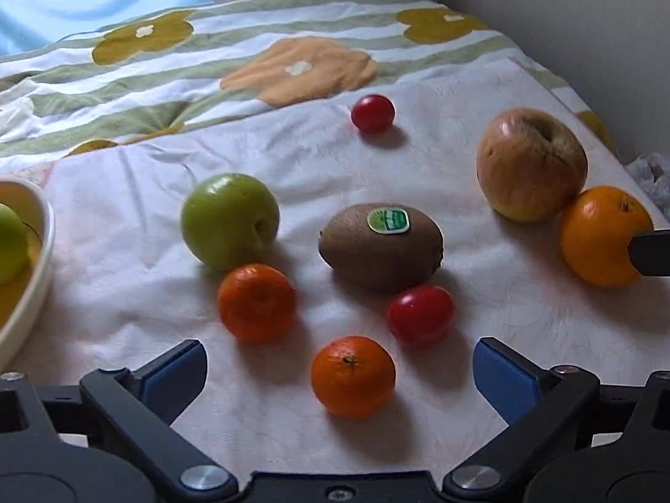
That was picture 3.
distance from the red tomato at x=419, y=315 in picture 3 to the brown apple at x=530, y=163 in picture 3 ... 0.11 m
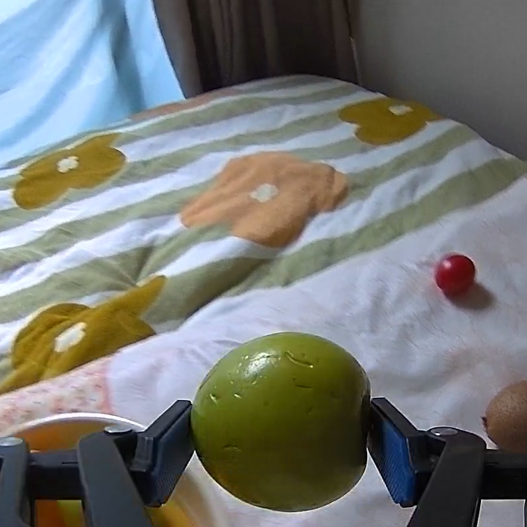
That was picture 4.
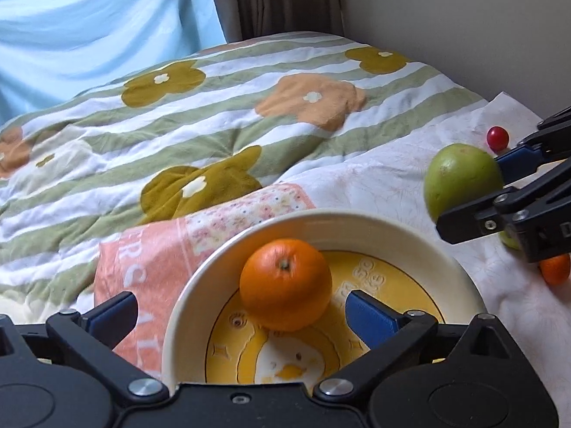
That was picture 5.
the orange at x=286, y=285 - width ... 0.06 m
